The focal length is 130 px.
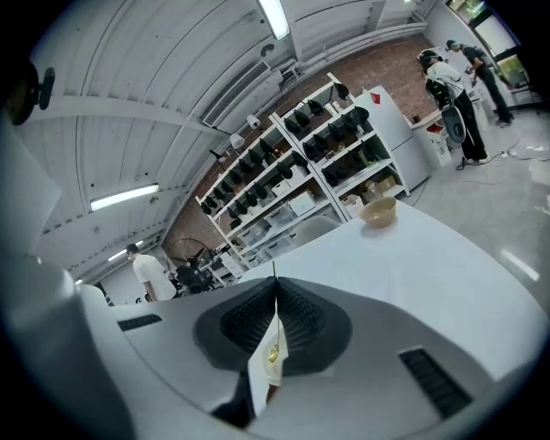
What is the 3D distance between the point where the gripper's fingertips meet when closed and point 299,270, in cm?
38.2

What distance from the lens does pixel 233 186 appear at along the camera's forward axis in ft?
7.430

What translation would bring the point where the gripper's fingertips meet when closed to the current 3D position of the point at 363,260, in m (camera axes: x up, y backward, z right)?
(-0.061, -0.178, 0.223)

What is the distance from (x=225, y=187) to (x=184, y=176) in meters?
2.086

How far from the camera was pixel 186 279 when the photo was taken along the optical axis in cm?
289.0

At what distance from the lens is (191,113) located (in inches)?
57.17

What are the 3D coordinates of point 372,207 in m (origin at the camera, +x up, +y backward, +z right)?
(0.026, -0.374, 0.314)

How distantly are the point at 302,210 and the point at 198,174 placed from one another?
287.5cm

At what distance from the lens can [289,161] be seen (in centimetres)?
189.9

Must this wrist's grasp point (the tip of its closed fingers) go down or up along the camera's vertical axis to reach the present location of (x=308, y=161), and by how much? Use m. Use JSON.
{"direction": "up", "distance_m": 0.802}

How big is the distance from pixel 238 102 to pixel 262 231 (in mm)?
2384

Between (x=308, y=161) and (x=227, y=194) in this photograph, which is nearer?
(x=308, y=161)

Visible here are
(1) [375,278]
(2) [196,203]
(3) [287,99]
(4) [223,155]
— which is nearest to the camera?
(1) [375,278]

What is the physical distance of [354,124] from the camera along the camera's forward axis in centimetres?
138.4

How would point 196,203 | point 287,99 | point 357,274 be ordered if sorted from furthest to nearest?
point 196,203
point 287,99
point 357,274

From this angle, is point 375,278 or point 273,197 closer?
point 375,278

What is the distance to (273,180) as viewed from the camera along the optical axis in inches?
94.57

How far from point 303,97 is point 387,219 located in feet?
9.499

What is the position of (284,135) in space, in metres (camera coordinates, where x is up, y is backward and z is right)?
(1.147, -1.695, 0.111)

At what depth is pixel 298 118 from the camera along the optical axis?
1549mm

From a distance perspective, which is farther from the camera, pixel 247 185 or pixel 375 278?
pixel 247 185

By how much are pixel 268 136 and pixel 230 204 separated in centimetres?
134.7

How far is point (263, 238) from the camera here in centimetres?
242.9

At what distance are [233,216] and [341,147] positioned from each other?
85.83 inches

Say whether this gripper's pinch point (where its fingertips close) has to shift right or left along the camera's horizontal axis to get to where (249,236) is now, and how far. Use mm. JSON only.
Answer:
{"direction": "left", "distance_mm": 525}

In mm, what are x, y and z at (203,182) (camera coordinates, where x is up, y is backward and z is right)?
(916, -3291, -2047)

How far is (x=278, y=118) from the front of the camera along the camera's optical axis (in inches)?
64.63
